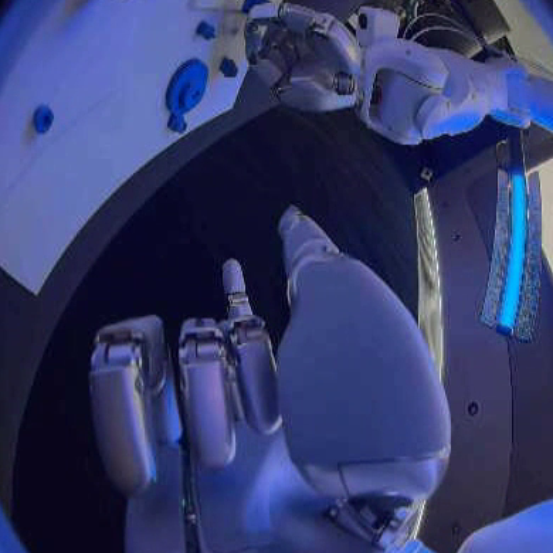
Relative to the camera, the spot at pixel (409, 238) is deeper than the spot at pixel (445, 280) by 1.0 ft.
The depth at the spot at pixel (416, 183) is 6.9 ft.
Of the spot at pixel (423, 170) and the spot at pixel (427, 247), the one sitting further away is the spot at pixel (423, 170).
The spot at pixel (409, 238) and the spot at pixel (445, 280) are 1.5 ft apart.
The camera sees the spot at pixel (143, 146) at a depth of 0.6 ft.
Straight-line distance, the spot at pixel (427, 247) to the spot at pixel (143, 146): 7.2 ft.
